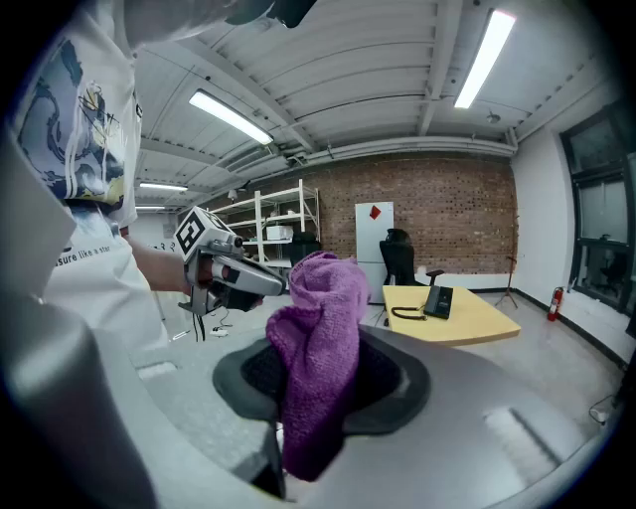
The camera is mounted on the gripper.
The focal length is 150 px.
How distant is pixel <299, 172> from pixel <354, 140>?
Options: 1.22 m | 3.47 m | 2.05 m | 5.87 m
1.22 m

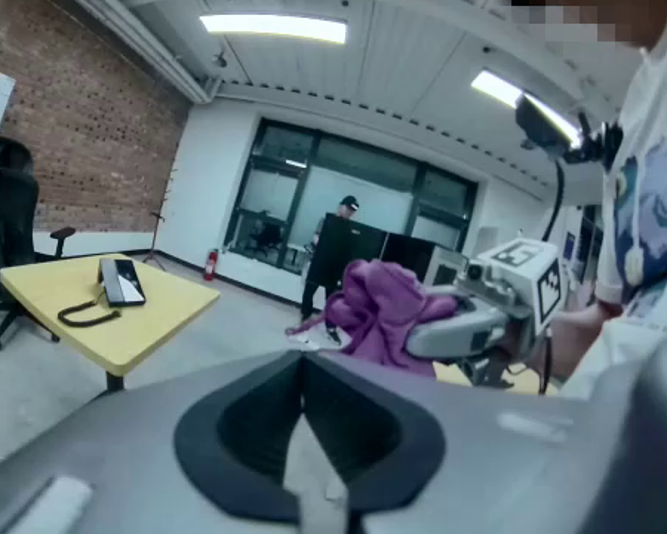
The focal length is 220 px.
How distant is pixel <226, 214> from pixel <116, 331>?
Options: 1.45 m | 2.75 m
2.75 m

